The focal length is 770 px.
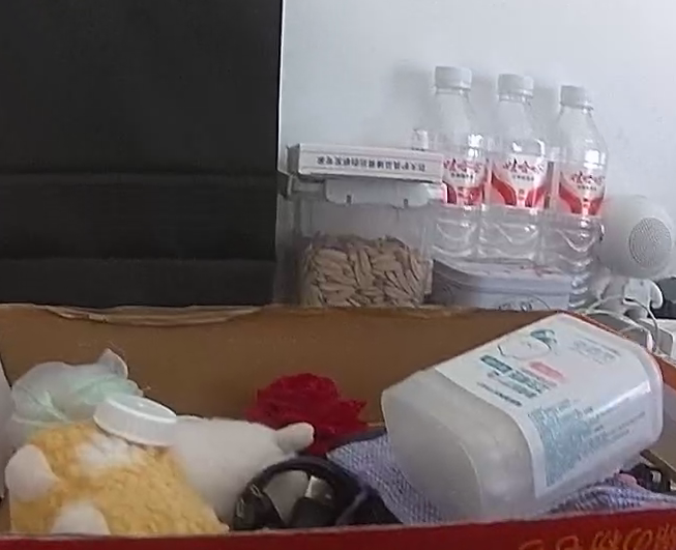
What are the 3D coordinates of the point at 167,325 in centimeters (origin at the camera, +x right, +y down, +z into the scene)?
(-8.6, 2.5, 38.3)

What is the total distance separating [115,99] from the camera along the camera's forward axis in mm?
534

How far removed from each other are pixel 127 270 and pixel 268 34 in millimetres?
201

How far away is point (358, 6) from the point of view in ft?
2.194

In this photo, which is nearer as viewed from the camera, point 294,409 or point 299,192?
point 294,409

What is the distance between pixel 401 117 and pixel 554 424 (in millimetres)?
499

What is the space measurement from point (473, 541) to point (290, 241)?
1.430 ft

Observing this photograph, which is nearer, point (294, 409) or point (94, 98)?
point (294, 409)

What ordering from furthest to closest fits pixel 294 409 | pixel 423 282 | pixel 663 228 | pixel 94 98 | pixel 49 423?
pixel 663 228 > pixel 423 282 > pixel 94 98 > pixel 294 409 > pixel 49 423

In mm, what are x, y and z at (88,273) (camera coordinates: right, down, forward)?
(-181, -4, 546)

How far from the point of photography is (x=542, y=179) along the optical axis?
686mm

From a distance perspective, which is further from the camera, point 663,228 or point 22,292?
point 663,228

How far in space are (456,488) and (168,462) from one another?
96 millimetres

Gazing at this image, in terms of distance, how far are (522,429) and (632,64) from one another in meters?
0.623

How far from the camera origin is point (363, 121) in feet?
2.261

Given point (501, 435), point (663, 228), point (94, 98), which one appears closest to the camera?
point (501, 435)

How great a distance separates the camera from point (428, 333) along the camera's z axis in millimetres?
420

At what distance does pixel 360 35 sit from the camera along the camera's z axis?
0.673 m

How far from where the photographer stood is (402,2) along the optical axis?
26.61 inches

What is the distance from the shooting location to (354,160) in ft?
1.678

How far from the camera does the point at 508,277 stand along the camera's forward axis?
1.982ft

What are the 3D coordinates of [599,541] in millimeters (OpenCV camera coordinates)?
(74, 70, 196)

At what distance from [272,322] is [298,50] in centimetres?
34.9
